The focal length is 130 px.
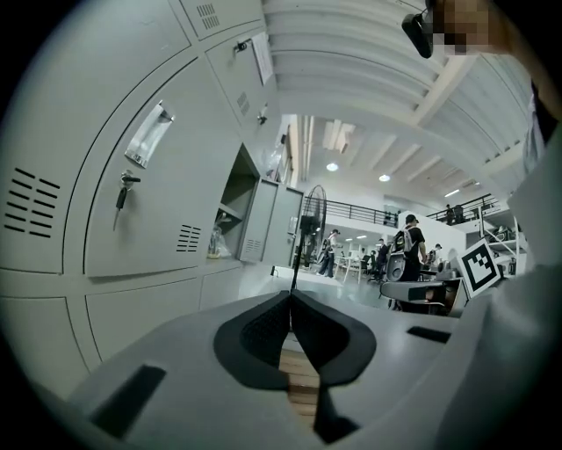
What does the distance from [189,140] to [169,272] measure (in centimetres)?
27.4

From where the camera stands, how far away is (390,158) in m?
4.187

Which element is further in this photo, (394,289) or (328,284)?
(328,284)

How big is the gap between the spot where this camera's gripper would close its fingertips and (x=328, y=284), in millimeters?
3668

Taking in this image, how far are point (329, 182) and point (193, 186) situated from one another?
6.597 metres

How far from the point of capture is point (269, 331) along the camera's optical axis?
2.90 inches

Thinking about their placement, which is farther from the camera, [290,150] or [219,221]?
[290,150]

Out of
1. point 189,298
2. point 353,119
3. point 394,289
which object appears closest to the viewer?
point 394,289

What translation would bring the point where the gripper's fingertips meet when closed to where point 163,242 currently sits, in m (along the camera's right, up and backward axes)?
(-0.237, 0.023, -0.088)

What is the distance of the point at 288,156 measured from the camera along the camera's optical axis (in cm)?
504.7

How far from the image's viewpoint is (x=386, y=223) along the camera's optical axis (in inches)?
222.85

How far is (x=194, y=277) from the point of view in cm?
29.5

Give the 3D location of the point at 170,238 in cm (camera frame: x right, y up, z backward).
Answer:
(-22.6, -2.5, -21.5)

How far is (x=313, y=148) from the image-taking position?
496.2 cm

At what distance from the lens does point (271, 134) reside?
0.643 metres

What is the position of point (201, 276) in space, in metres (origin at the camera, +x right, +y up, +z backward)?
(-0.234, -0.141, -0.322)

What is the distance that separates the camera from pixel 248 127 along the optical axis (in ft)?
1.339

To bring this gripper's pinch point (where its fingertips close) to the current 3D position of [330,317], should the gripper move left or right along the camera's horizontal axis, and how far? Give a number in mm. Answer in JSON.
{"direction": "right", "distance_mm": 17}

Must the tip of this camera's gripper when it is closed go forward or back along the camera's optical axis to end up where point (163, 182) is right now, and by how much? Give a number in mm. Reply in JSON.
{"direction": "forward", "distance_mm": 68}

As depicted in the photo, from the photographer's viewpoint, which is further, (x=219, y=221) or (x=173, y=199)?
(x=219, y=221)

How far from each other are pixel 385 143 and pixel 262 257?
19.151 ft

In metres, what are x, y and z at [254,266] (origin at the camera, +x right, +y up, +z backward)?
(-0.182, -0.239, -0.746)

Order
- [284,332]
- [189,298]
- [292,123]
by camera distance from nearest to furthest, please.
[284,332]
[189,298]
[292,123]

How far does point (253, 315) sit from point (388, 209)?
755.6cm

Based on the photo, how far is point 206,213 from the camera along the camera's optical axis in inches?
12.40

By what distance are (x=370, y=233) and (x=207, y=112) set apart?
242.70 inches

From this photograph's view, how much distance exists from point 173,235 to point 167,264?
62 millimetres
